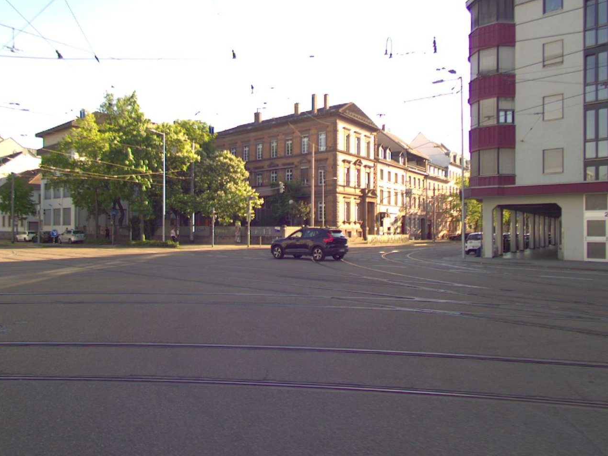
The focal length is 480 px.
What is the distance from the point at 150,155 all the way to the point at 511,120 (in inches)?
1165

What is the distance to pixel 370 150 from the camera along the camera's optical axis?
66.5 metres

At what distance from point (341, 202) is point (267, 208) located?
37.4 ft

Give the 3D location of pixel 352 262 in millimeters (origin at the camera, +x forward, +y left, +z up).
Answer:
(21635, -2137, -1505)

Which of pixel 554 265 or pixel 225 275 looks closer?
pixel 225 275

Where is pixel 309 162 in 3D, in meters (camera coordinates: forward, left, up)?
(60.43, -0.65, 8.09)

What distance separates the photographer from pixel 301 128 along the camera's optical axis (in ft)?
201

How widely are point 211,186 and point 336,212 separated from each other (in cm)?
1682

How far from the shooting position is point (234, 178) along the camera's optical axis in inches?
1894

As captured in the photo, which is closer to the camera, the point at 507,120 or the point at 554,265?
the point at 554,265

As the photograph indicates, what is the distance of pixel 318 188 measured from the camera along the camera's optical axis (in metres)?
59.3

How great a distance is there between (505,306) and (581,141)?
1950 centimetres

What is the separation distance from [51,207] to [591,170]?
64.7 metres

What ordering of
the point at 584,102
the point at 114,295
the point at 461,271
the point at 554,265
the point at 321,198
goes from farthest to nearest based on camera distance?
the point at 321,198 → the point at 584,102 → the point at 554,265 → the point at 461,271 → the point at 114,295

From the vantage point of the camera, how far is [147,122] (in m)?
43.7

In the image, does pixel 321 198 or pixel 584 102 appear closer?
pixel 584 102

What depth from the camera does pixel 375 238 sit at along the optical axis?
60.8 m

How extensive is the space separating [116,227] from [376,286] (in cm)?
4888

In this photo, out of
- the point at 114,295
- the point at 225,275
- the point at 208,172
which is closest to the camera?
the point at 114,295

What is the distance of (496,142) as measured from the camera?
26994 mm

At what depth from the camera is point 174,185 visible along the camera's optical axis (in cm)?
5620

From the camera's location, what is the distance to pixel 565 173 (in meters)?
25.6

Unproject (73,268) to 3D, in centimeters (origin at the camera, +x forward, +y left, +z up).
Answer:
(1725, 858, -145)
